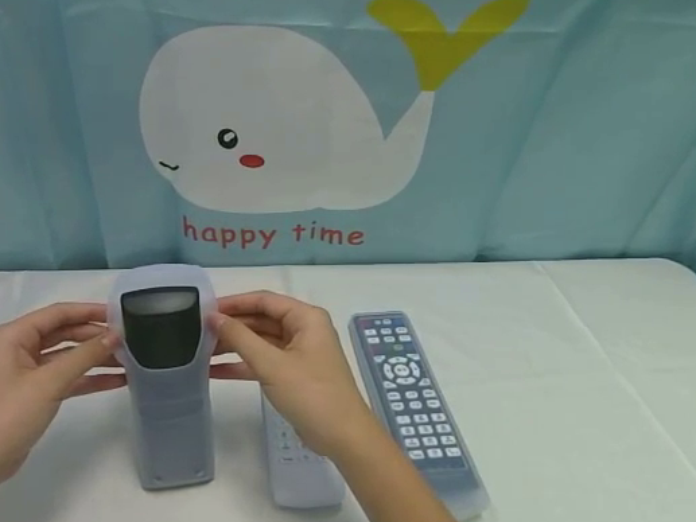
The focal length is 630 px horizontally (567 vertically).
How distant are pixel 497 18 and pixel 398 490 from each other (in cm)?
36.9

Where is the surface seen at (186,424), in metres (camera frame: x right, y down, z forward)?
(-0.111, 0.125, 0.431)

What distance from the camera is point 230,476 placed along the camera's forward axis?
1.581 ft

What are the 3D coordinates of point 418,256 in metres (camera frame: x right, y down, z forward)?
(0.073, -0.006, 0.691)

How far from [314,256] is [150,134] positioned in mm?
228

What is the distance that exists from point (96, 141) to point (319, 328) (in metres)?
0.282

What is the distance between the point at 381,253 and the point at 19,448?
42.4 cm

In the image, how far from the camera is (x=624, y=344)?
25.29 inches

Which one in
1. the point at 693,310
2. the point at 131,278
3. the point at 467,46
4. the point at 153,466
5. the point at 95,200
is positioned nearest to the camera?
the point at 131,278

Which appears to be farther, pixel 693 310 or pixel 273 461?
pixel 693 310

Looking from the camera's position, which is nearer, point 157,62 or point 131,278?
point 131,278

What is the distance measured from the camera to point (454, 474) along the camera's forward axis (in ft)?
1.611

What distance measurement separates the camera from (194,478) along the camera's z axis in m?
0.460

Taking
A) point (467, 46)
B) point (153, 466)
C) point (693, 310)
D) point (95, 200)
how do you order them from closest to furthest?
point (153, 466)
point (467, 46)
point (95, 200)
point (693, 310)

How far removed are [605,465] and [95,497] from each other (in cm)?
38.4

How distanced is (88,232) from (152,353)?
0.844ft

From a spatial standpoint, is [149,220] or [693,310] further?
[693,310]

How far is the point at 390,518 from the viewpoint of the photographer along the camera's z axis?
14.18 inches

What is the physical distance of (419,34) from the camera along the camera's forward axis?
47.5 cm

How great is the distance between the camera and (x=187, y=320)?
0.390 meters

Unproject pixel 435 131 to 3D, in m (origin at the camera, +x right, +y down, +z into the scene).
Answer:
(0.075, -0.125, 0.556)

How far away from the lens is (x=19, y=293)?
1.922 ft

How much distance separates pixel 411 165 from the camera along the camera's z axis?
581mm
